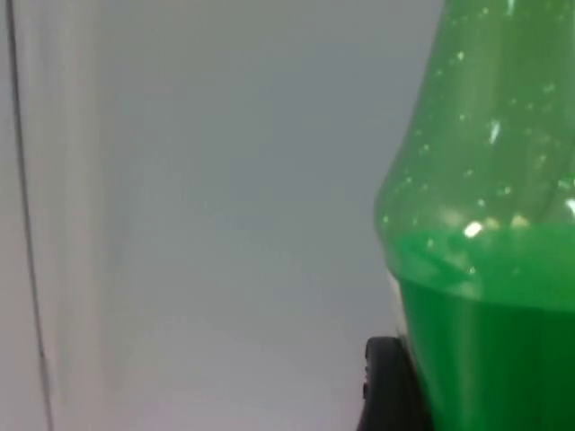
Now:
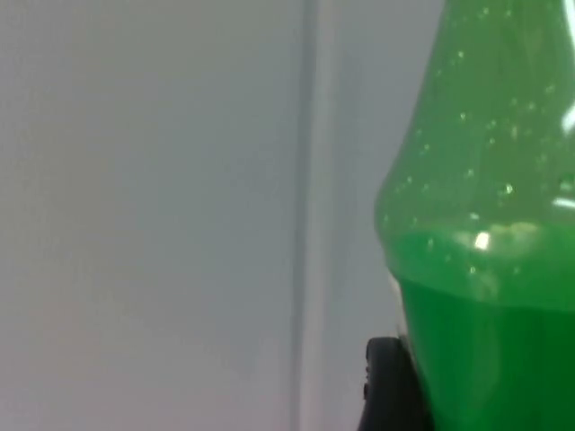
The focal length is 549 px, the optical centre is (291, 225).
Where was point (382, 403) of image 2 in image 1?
on the gripper
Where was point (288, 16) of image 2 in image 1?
out of view
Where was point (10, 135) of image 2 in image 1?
out of view
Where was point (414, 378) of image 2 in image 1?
on the gripper
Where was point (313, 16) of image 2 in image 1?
out of view
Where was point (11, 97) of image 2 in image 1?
out of view
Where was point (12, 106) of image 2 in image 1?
out of view
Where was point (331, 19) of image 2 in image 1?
out of view
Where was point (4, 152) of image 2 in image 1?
out of view
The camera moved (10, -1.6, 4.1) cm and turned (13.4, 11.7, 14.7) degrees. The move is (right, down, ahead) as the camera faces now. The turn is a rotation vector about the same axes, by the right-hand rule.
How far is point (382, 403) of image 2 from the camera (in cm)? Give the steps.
In image 1: it moves with the camera, so can't triangulate
Depth: about 8.3 cm
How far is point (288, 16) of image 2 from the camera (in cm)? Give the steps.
In image 1: out of view, so can't triangulate
Depth: about 30.9 cm
